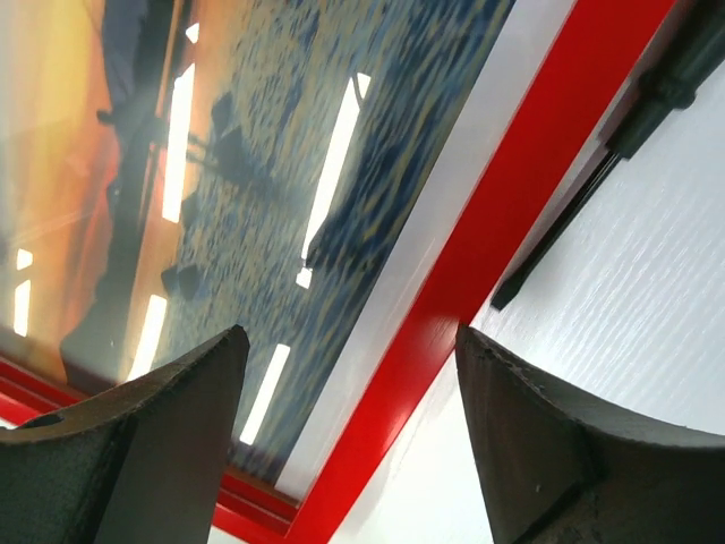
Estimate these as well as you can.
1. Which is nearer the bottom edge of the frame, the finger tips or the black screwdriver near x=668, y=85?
The finger tips.
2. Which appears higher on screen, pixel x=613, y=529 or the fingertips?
The fingertips.
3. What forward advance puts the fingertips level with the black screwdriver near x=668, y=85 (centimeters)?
3.8
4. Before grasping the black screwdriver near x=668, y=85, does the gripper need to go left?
Nope.
